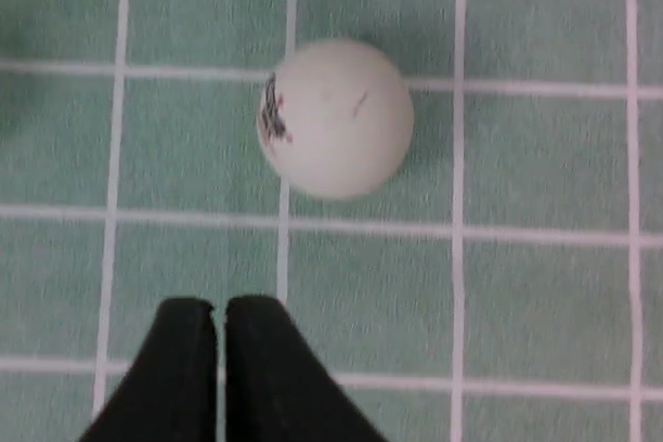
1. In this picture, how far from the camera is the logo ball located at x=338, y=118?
24 cm
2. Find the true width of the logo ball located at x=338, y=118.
4 cm
